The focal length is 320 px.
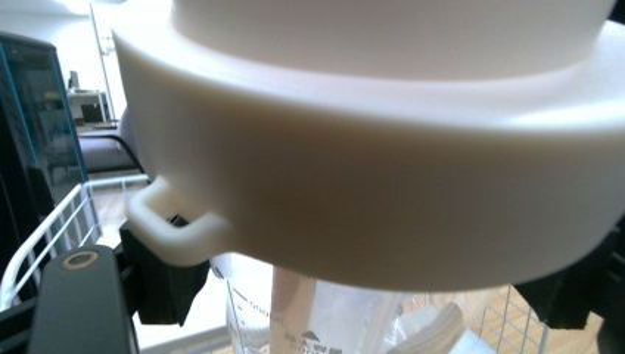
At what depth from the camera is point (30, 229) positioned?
44.43 inches

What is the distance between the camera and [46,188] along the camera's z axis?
1202 millimetres

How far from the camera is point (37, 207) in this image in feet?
3.881

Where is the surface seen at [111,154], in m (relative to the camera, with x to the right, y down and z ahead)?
(-1.857, -0.214, 2.932)

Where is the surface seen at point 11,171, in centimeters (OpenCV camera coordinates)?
(-100.9, -1.8, 106.3)

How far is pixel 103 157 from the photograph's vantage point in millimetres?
2877

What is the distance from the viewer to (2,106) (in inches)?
40.50

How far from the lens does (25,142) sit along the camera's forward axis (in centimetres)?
113.6

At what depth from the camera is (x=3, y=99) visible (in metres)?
1.038

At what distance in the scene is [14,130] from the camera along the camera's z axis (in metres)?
1.077

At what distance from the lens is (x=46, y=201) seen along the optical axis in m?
1.212

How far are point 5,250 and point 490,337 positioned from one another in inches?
55.06

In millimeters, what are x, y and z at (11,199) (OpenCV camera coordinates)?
(-1026, 77, 1081)
